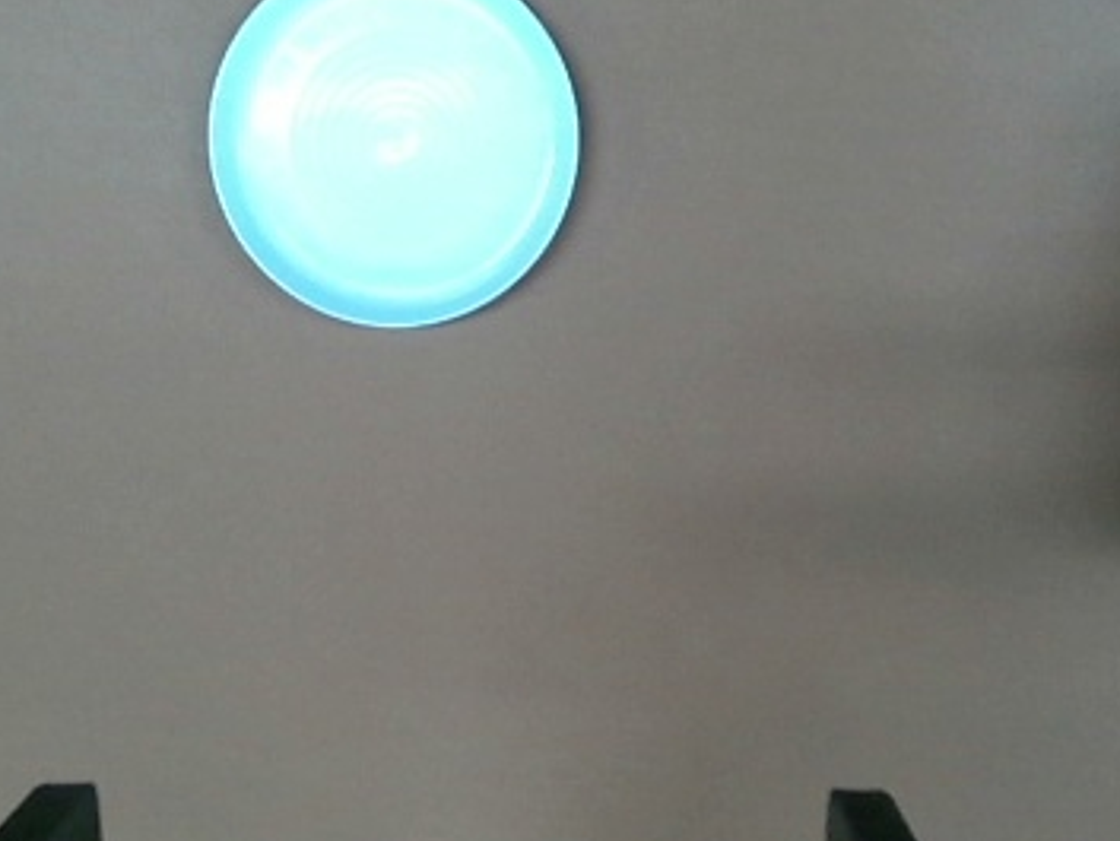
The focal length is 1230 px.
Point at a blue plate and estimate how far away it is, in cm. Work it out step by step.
Location: (395, 138)
Edge pixels: (207, 138), (582, 138)
Size in pixels = 582 - 207 = 375 px
Physical size ≈ 18.7 cm
Distance = focal length * physical size / size in pixels = 1230 * 18.7 / 375 = 61.3 cm
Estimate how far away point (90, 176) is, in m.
0.64
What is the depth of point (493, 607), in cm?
66.6
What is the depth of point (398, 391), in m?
0.65
